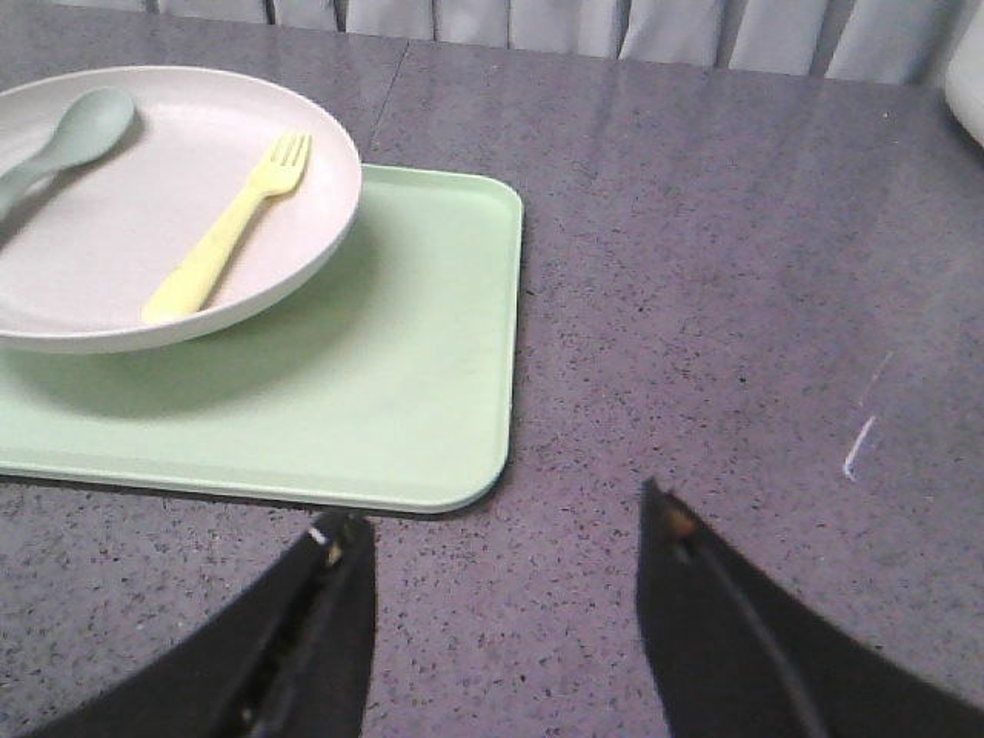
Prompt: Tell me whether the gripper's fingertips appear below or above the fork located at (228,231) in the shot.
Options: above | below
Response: below

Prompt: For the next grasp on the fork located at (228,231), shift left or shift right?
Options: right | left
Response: left

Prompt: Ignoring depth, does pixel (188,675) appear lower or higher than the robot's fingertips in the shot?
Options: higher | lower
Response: lower

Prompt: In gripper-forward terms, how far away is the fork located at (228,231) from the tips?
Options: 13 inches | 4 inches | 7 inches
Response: 13 inches

